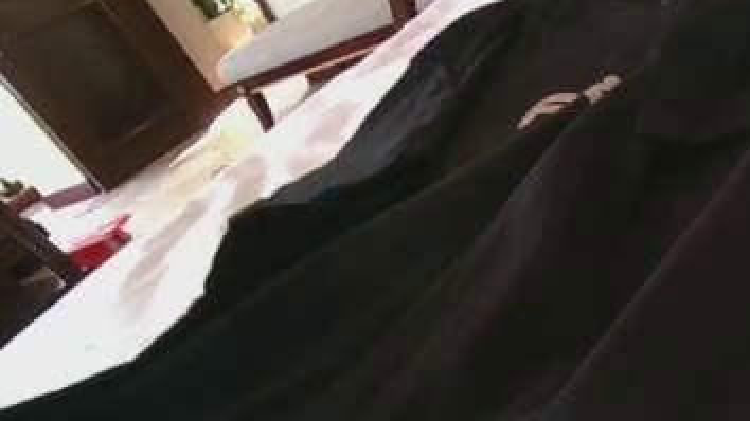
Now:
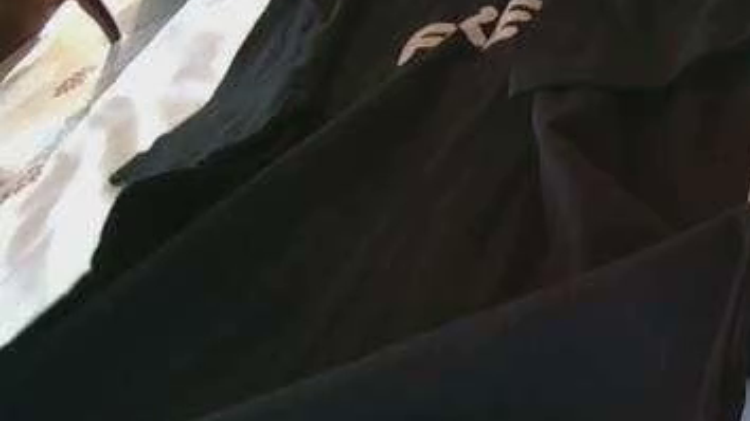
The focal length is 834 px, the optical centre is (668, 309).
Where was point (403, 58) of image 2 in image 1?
[523, 123]
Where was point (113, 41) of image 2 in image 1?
[267, 130]
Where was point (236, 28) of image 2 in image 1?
[370, 97]
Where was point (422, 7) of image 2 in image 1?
[548, 78]
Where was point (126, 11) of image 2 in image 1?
[284, 110]
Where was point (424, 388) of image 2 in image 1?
[493, 411]
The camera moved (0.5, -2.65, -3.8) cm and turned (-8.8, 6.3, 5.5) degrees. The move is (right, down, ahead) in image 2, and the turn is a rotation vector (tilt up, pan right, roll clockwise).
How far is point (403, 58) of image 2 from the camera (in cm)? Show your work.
Match in image 1: (523, 123)
Lens distortion: small
Without the rotation = (523, 123) rotated by (8.8, -6.3, -5.5) degrees = (392, -4)
Shift in y = -4 − 58 = -62 px
Pixels from centre = -4 − 309 = -313 px
Depth = (focal length × move down − pixels from centre × move ahead) ÷ shift = (834 × (-2.65) − (-313) × (-3.8)) ÷ (-62) = (-2210.1 − 1189.4) ÷ (-62) = -3399.5 ÷ (-62) = 54.8 cm
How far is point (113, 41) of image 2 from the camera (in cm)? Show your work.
Match in image 1: (267, 130)
Lens distortion: too large to triangulate
Depth by eye ≈ 345.6 cm
